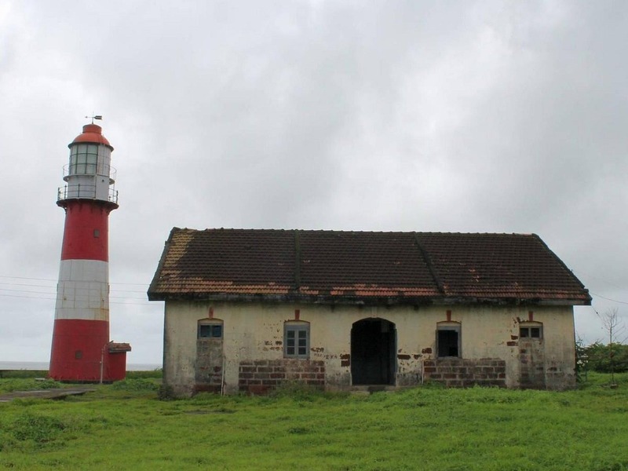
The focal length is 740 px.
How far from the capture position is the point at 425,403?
573 inches

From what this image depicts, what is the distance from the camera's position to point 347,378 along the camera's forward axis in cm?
1856

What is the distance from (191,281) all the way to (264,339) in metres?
2.34

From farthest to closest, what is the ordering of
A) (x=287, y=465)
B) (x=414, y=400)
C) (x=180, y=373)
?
(x=180, y=373)
(x=414, y=400)
(x=287, y=465)

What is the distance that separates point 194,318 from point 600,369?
1531 cm

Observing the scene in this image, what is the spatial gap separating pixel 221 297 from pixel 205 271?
1.13m

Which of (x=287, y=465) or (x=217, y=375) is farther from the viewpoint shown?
(x=217, y=375)

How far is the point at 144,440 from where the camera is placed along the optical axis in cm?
1180

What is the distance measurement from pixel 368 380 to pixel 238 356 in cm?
473

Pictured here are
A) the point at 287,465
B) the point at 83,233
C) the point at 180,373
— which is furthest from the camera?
the point at 83,233

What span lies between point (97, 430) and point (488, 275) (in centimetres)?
1132

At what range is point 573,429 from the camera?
11523 millimetres

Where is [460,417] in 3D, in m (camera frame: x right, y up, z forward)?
(2.50, -3.10, 12.69)

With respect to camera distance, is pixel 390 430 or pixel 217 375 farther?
pixel 217 375

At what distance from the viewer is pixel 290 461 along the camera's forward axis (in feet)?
32.8

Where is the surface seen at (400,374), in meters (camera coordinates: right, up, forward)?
(2.17, -3.49, 18.61)

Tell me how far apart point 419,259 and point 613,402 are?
22.1 feet

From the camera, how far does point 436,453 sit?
1034 cm

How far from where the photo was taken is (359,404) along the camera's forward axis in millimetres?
15445

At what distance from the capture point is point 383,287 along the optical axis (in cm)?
1906

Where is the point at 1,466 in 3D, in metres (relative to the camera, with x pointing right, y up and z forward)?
(-4.17, -3.09, 9.94)

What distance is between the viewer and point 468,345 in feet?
62.0

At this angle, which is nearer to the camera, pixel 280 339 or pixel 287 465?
pixel 287 465
